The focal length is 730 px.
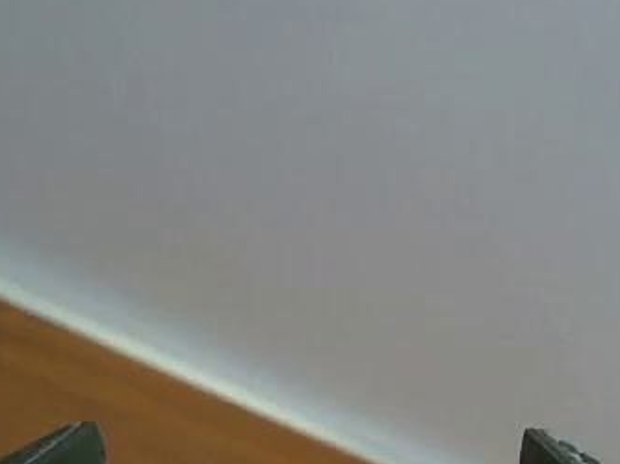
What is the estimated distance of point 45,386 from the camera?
66.7 centimetres

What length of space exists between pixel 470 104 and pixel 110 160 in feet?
1.01

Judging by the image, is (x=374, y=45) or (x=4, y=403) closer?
(x=374, y=45)

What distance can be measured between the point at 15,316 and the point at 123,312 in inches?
4.14

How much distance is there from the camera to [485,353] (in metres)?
0.76

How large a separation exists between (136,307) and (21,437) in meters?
0.18

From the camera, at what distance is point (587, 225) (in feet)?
2.13

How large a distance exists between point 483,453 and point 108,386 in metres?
0.47

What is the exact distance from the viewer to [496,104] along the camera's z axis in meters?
0.58

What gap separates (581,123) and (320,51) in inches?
8.60

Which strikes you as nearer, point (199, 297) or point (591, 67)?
point (591, 67)

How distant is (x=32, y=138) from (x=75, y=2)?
0.13 meters

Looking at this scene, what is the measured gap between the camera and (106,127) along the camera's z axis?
2.039 feet

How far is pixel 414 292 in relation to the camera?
71.2 centimetres

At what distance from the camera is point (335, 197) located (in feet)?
2.13

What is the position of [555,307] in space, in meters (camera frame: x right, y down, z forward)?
(0.247, 0.075, 0.711)

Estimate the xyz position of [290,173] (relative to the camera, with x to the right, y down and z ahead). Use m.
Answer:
(-0.016, -0.049, 0.637)

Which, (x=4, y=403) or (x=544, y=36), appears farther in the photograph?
(x=4, y=403)

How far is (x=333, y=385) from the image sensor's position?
81.1 cm

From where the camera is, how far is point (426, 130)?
0.60m

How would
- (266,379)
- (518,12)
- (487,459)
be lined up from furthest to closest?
(487,459)
(266,379)
(518,12)

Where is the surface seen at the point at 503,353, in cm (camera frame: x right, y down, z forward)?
(20.8, 13.0, 75.8)

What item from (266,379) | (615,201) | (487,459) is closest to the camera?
(615,201)
